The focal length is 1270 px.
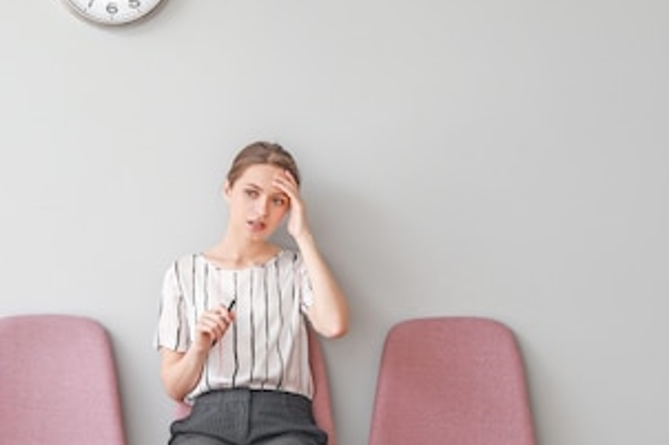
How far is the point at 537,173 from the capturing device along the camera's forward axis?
326cm

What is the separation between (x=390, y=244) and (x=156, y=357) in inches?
26.4

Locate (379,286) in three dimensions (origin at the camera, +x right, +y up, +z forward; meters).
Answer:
(0.12, -0.17, 3.26)

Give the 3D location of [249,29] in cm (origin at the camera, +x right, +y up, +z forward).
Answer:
(-22, 49, 324)

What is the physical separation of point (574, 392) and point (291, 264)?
0.81m

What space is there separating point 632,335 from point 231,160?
3.69 feet

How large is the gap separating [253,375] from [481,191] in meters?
0.76

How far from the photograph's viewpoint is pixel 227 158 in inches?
128

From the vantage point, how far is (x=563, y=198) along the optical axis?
3265 millimetres

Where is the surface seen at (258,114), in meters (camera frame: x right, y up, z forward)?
(-0.19, 0.27, 3.24)

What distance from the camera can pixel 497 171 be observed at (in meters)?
3.26

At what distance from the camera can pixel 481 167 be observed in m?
3.26

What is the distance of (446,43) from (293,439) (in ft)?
3.54

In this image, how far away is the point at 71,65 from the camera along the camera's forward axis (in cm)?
323

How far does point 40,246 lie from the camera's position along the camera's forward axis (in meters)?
3.23

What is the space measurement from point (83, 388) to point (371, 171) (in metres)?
0.92

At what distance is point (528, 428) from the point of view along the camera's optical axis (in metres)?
3.17

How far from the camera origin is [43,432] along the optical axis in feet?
10.4
